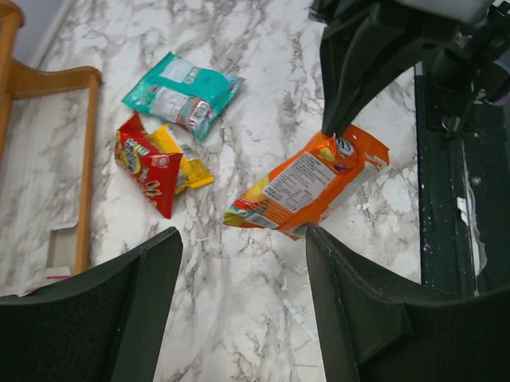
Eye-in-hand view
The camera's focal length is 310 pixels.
(1) The gripper tips — how far from the red packet at (153,167) (m)? Roughly is fine.
Solution: 0.30
(2) how much do we shift the wrist sideways to center the fingers on the yellow packet at (194,174)
Give it in m. Roughly is fine. Use signs: + is right.
Solution: -0.09
(3) For the next grasp on the orange packet at (307,187), shift left or shift right?
Solution: right
(4) How much reach is still needed along the approach axis to get level with the teal packet at (185,95) (m)? Roughly is fine.
Solution: 0.37
(5) If the gripper moves 0.1 m in the direction it points, is it still short of the yellow packet at (194,174), or not? Answer yes or no.
Solution: Yes.
(6) So how far away from us is the orange packet at (307,187) in this picture (m)? Roughly is fine.
Solution: 0.30
(7) Left of the end effector or right of it, where's the teal packet at (185,95)?
Solution: left
